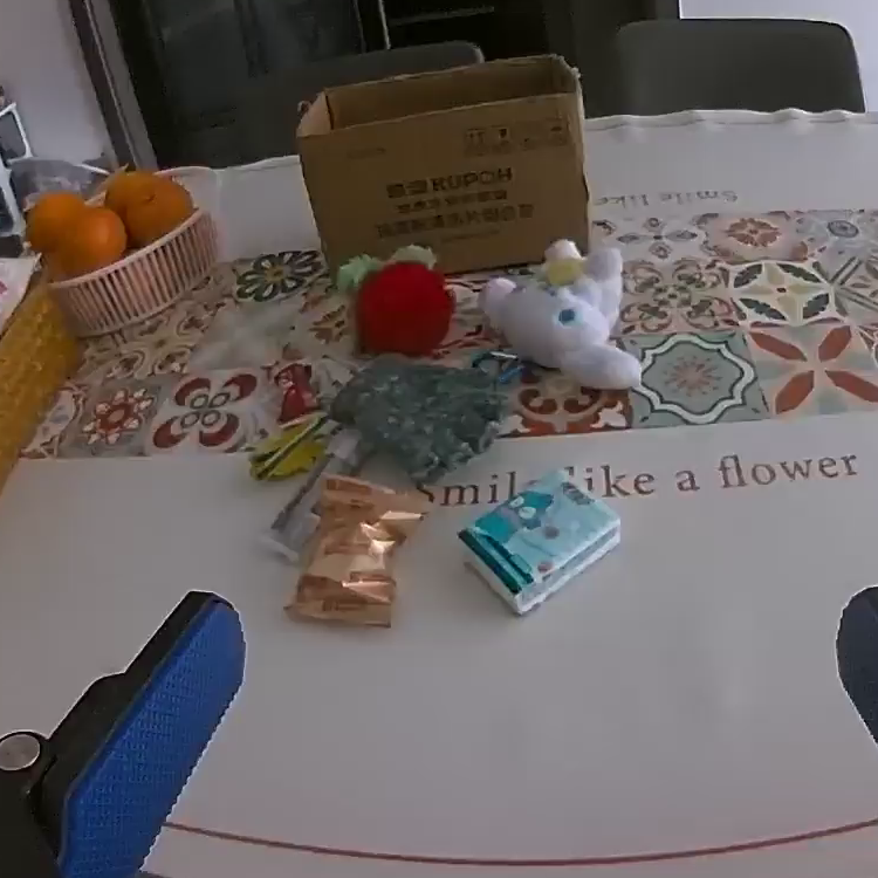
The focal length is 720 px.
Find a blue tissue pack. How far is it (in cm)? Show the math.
Position in the image: (536, 540)
Opposite edges: (484, 579), (591, 497)
Apparent size = √((591 − 484)² + (579 − 497)²) = 135 px
True size ≈ 7.2 cm
Distance from the camera = focal length × true size ÷ apparent size = 720 × 7.2 ÷ 135 = 38.4 cm
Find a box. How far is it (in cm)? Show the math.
Position in the image: (465, 164)
Opposite edges: (308, 193), (582, 151)
Apparent size = √((582 − 308)² + (193 − 151)²) = 277 px
True size ≈ 22.7 cm
Distance from the camera = focal length × true size ÷ apparent size = 720 × 22.7 ÷ 277 = 59.0 cm
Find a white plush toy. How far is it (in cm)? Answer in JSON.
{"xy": [556, 317], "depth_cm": 48.5}
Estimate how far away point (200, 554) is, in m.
0.41
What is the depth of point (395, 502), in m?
0.39
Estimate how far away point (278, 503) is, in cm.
44.4
